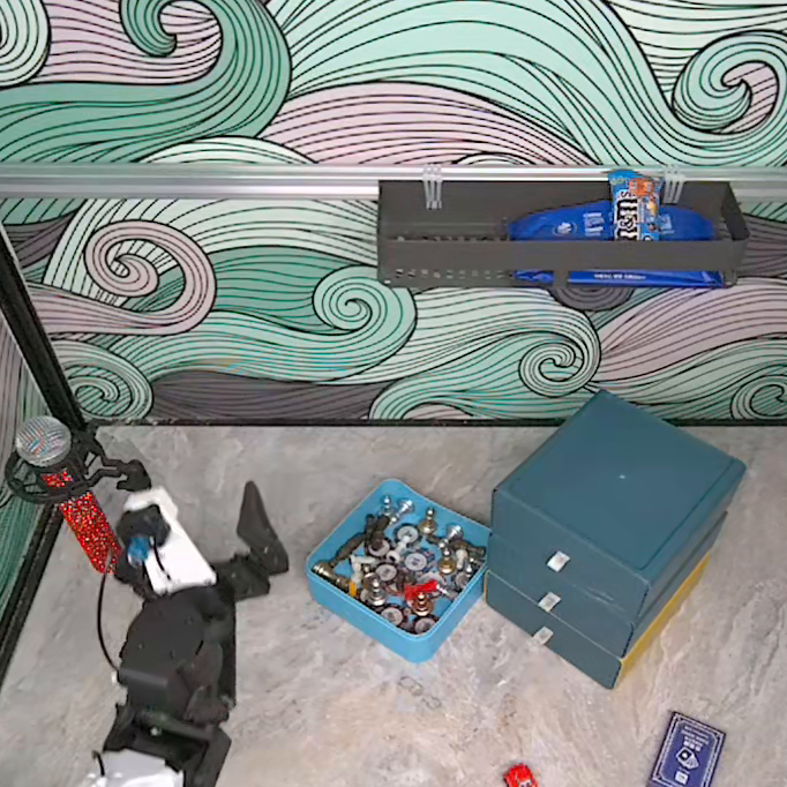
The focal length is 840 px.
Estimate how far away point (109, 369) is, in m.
1.205
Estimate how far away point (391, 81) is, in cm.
90.7
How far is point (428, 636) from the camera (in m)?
0.956
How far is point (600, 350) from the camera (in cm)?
119.7
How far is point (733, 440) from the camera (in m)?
1.228
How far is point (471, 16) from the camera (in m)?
0.849
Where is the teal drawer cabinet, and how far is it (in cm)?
(602, 538), 82.1 cm
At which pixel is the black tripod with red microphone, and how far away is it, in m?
(53, 463), 0.840 m
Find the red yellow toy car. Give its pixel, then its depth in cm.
(522, 782), 86.7 cm
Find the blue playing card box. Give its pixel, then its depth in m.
(687, 756), 0.891 m
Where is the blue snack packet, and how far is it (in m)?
(575, 218), 0.943 m
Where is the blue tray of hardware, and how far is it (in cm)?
(404, 568), 106.4 cm
